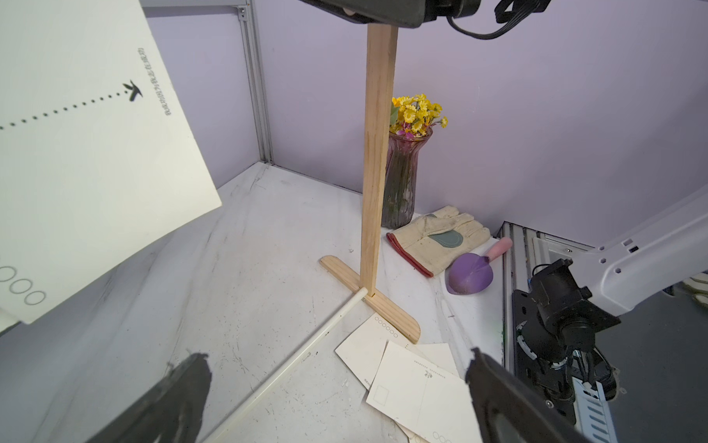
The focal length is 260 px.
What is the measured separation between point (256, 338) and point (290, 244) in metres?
0.202

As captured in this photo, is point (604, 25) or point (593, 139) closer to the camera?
point (604, 25)

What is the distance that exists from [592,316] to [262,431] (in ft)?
1.440

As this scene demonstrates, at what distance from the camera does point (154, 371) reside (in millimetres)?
363

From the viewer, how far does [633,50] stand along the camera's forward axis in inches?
17.57

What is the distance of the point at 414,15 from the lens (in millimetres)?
154

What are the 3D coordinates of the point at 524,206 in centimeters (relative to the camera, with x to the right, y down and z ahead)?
(40.8, -3.4, 65.0)

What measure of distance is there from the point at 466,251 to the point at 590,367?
0.251m

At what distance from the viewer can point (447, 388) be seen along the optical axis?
1.260ft

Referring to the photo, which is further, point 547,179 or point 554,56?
point 547,179

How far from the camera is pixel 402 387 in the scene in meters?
0.378

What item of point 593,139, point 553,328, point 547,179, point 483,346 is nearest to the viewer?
point 553,328

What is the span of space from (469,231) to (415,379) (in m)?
0.358

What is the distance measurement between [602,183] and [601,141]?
0.087 metres

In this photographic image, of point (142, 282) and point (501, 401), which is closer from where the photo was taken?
point (501, 401)

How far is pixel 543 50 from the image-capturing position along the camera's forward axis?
485 mm

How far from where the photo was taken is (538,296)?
39.0cm

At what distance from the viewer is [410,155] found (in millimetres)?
542

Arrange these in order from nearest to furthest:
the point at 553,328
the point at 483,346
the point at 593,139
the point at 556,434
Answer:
the point at 556,434, the point at 553,328, the point at 483,346, the point at 593,139

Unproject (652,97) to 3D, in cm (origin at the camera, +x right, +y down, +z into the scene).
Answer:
(50.9, -19.8, 46.9)

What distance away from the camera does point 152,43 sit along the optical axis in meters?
0.139

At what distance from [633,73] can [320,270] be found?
0.631 metres

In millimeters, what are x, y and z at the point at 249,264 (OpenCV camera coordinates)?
(-210, 79, 517)
